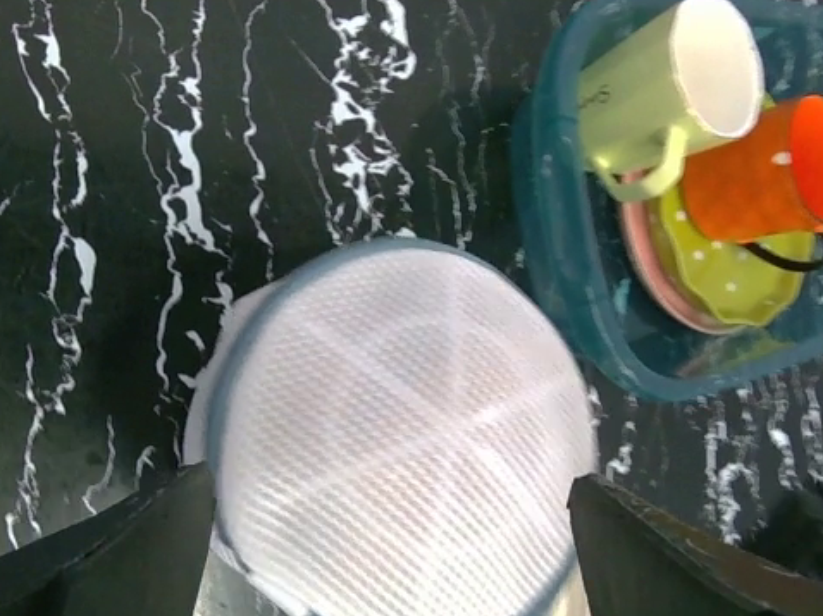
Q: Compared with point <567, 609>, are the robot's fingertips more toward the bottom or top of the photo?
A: top
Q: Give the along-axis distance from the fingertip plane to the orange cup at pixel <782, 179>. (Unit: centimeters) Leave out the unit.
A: 31.1
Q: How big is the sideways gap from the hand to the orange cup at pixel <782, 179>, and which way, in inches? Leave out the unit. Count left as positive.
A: -9.8
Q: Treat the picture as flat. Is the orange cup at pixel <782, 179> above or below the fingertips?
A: above
